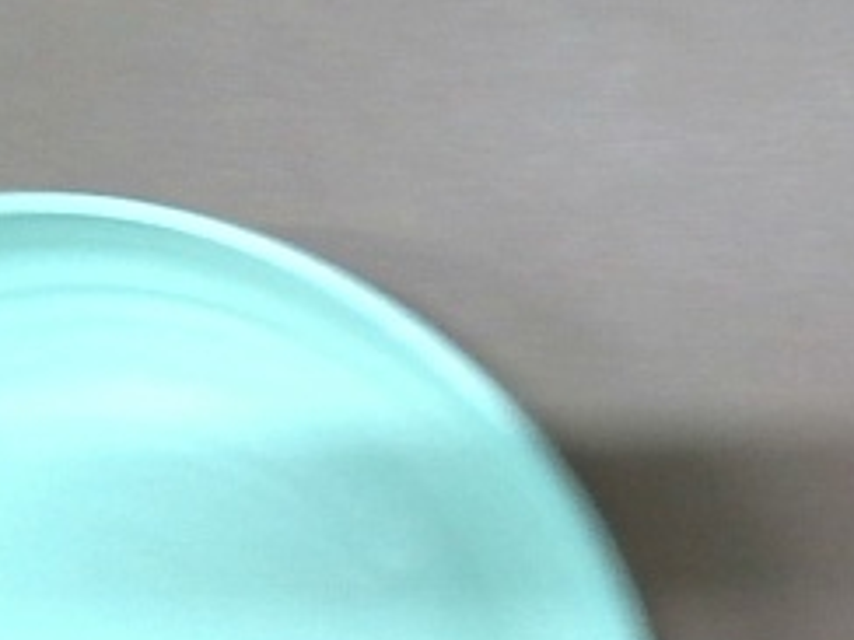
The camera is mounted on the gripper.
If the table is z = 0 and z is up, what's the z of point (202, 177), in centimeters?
0.0
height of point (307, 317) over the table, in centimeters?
1.8
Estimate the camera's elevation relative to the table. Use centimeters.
23.4
